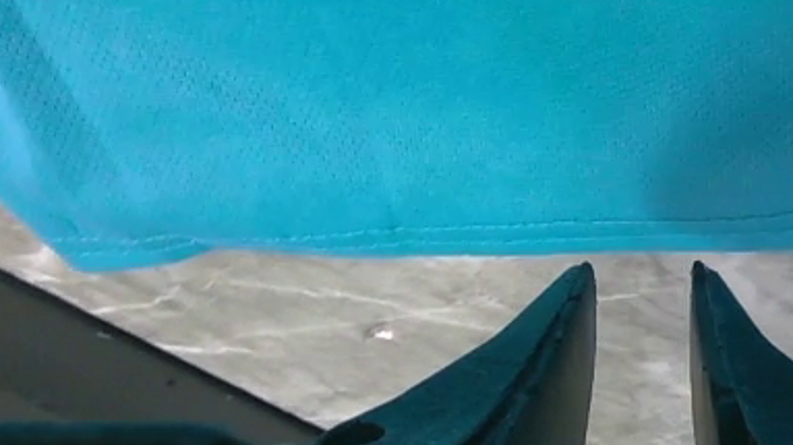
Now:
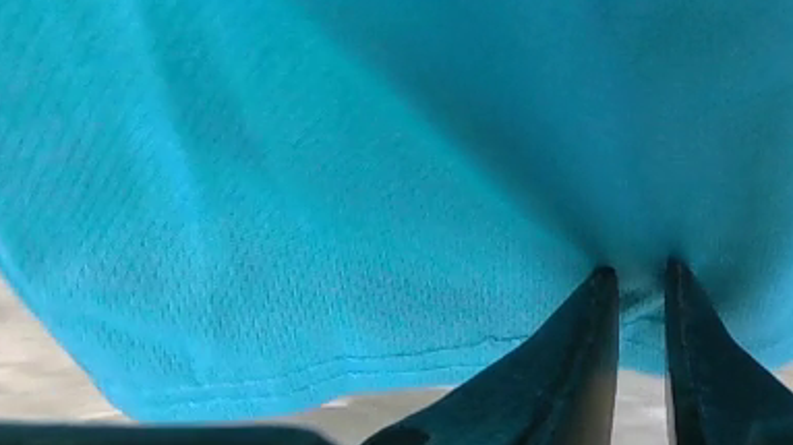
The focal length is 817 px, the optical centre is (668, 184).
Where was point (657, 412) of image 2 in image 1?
[651, 367]
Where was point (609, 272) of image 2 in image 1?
moved
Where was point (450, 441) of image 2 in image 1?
on the gripper
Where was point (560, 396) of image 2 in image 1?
on the gripper
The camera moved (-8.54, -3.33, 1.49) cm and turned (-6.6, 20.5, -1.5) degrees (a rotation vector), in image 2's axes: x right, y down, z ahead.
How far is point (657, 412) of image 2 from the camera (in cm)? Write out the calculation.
In image 1: (651, 367)
Lens distortion: small
Corrected for the turn = (651, 367) rotated by (6.6, -20.5, 1.5) degrees = (342, 275)
Parallax in x = 342 - 657 = -315 px
Pixels from centre = 342 - 668 = -326 px
Depth = (focal length * move right - pixels from centre * move ahead) / parallax = (817 * (-8.54) - (-326) * 1.49) / (-315) = (-6977.18 - (-485.74)) / (-315) = -6491.44 / (-315) = 20.6 cm
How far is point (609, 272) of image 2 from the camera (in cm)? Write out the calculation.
In image 1: it moved, so can't triangulate
Depth: about 14.5 cm
